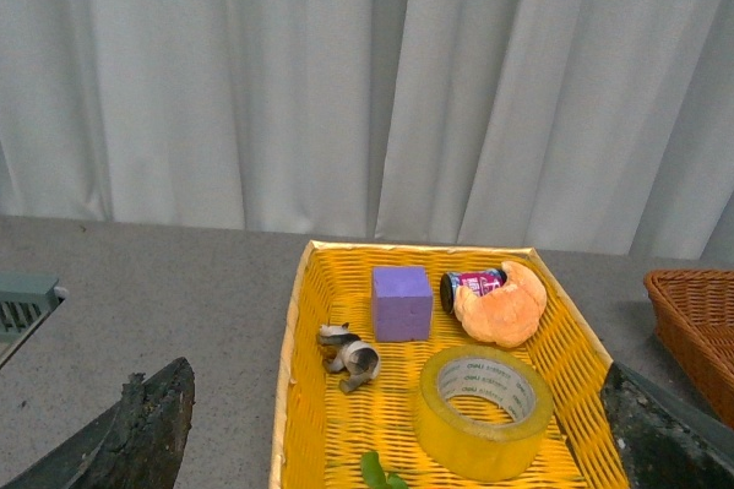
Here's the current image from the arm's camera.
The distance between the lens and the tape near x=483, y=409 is 456 millimeters.
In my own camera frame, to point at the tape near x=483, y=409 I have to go down.
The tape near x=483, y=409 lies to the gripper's right.
